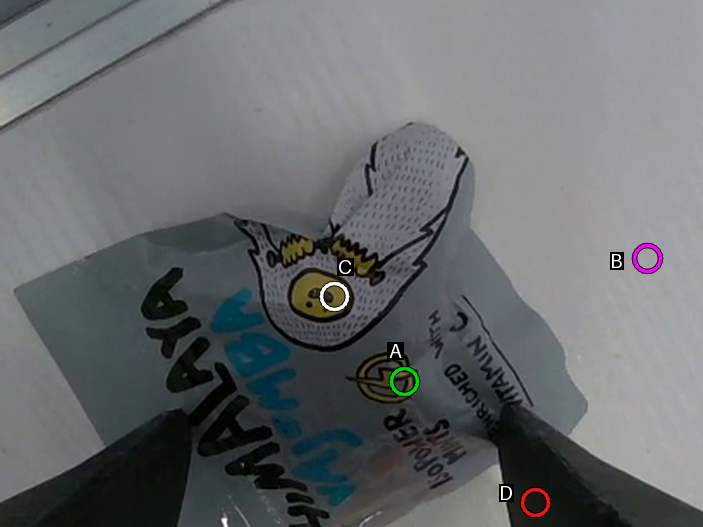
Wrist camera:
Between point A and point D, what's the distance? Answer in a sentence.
Taking depth into account, point A and point D are 3.7 centimetres apart.
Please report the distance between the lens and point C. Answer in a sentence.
Seen from the camera, point C lies at a depth of 13.7 centimetres.
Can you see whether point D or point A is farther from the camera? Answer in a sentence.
Between point D and point A, the more distant from the lens is point A.
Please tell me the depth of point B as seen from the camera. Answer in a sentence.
The estimated depth of point B from the camera is 15.4 centimetres.
